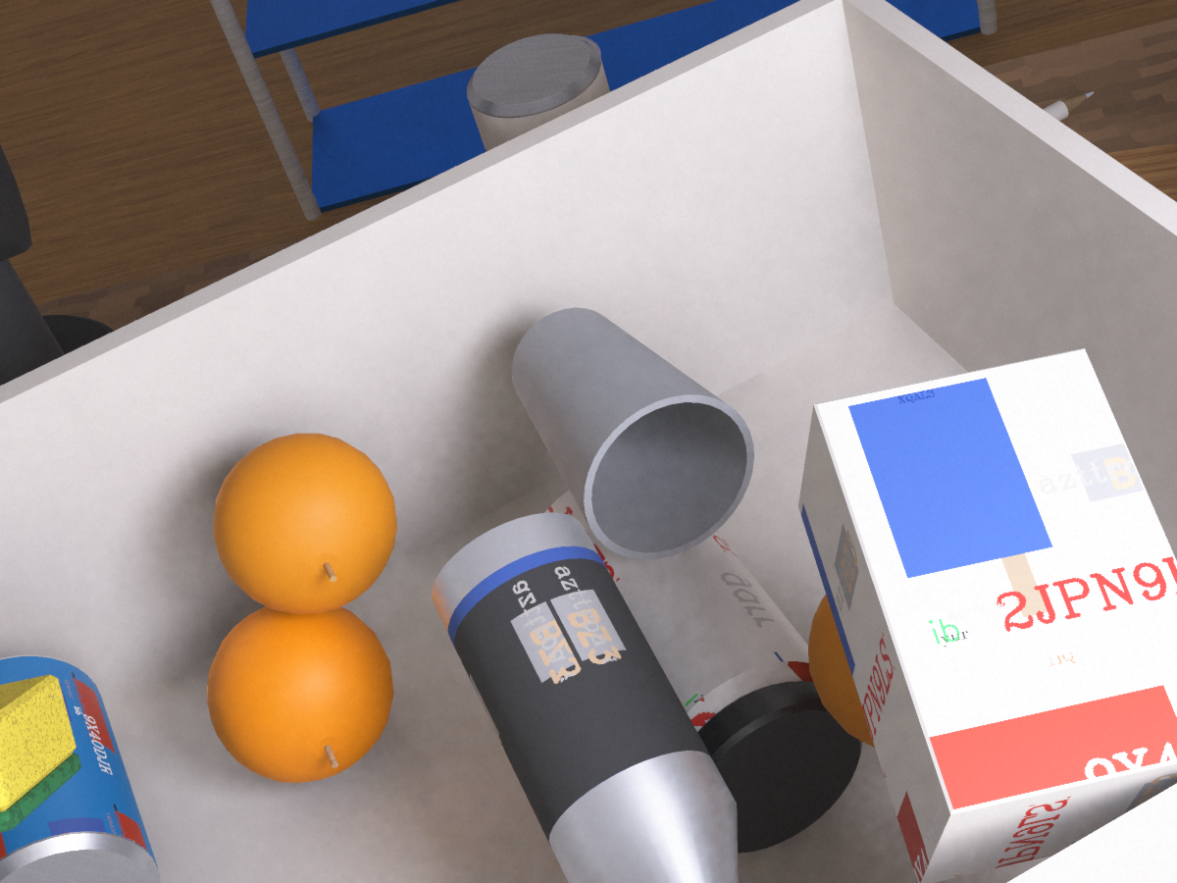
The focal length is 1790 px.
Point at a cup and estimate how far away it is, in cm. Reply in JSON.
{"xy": [652, 460], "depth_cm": 69.8}
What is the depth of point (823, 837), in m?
0.650
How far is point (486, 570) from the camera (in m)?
0.606
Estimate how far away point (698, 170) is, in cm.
75.6
